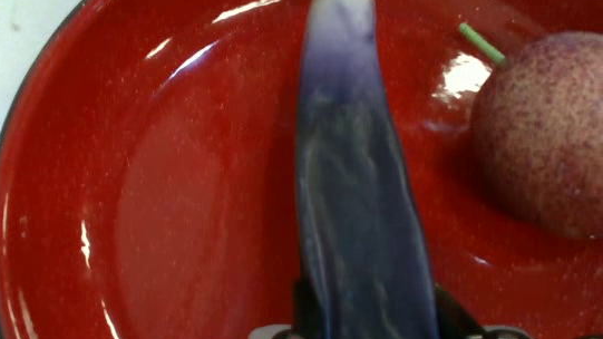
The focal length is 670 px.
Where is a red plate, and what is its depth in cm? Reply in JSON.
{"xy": [113, 270], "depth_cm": 24.9}
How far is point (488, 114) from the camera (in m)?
0.21
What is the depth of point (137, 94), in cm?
26.7
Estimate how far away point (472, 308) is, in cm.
23.5
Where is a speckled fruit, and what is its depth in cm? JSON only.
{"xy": [547, 146], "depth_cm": 19.8}
